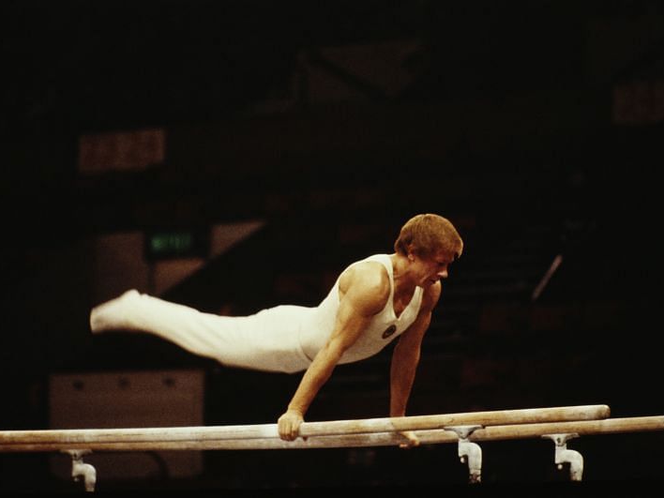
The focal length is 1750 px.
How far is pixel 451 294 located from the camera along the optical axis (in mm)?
14535

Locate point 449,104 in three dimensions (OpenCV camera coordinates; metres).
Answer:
(1.01, -1.24, 14.96)

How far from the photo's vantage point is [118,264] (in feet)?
58.5

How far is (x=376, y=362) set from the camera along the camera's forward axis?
13.3 m

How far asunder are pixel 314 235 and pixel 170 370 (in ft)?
15.3

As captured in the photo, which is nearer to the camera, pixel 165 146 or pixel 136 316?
pixel 136 316

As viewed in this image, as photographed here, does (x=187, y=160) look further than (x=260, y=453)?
Yes

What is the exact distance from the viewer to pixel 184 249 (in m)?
17.5

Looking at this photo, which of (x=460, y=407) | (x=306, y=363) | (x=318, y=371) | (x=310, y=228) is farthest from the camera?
(x=310, y=228)

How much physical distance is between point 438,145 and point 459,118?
0.96 feet

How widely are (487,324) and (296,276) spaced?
2.10 meters

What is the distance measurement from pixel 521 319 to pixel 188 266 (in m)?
5.70

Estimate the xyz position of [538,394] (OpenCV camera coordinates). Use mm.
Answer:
(1322, 930, 11185)

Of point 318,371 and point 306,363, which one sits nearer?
point 318,371

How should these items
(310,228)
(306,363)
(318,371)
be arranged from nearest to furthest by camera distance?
(318,371) → (306,363) → (310,228)

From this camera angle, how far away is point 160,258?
17.7m

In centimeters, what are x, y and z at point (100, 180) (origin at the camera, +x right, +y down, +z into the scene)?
(-225, -67, 1704)

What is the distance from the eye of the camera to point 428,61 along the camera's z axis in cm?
1682

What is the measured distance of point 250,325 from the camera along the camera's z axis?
24.2ft

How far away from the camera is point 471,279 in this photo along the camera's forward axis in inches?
585

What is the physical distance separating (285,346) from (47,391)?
5.61 meters

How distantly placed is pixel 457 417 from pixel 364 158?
374 inches

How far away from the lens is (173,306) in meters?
7.82
